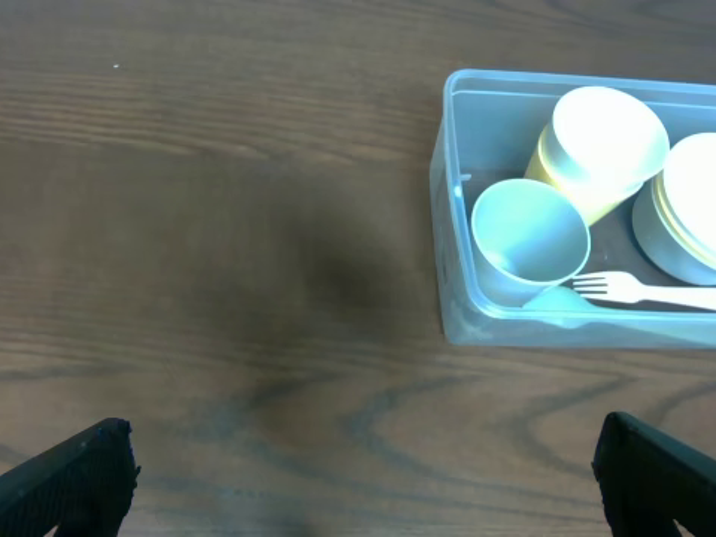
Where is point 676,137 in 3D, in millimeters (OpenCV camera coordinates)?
(258, -106, 390)

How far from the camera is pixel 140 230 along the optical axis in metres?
0.37

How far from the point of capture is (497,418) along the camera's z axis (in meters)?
0.34

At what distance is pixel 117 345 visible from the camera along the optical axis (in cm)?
33.2

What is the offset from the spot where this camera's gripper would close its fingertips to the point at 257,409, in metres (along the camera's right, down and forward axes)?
(-0.066, 0.060, 0.229)

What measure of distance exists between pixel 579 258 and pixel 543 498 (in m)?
0.16

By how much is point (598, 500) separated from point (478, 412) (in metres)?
0.10

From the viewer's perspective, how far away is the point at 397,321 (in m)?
0.36

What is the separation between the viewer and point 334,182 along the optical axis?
407mm

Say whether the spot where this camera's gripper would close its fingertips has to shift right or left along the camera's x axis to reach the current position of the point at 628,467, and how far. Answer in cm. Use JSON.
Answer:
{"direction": "right", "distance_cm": 4.8}

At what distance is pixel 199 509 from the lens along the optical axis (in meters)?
0.29

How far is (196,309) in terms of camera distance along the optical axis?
0.35m

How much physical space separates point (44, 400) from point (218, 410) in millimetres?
113

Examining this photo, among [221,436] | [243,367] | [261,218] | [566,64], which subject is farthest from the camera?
[566,64]

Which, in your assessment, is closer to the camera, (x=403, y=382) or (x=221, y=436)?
(x=221, y=436)

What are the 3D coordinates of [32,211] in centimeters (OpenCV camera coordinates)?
(-25.1, -4.4, 36.9)

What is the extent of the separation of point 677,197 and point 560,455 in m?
0.20

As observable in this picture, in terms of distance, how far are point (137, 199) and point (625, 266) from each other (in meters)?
0.40

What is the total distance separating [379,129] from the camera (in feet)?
1.43

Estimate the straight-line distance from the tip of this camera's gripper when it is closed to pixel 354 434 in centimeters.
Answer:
24.1

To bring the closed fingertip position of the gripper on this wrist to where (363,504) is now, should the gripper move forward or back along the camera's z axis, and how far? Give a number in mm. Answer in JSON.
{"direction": "forward", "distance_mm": 210}

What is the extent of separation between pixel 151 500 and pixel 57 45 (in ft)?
1.34

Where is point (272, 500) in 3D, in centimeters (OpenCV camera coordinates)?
(-5.4, 14.5, 30.1)

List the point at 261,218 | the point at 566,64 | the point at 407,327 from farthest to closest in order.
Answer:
1. the point at 566,64
2. the point at 261,218
3. the point at 407,327

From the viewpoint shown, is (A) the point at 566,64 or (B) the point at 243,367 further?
(A) the point at 566,64

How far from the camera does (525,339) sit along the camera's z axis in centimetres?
33.0
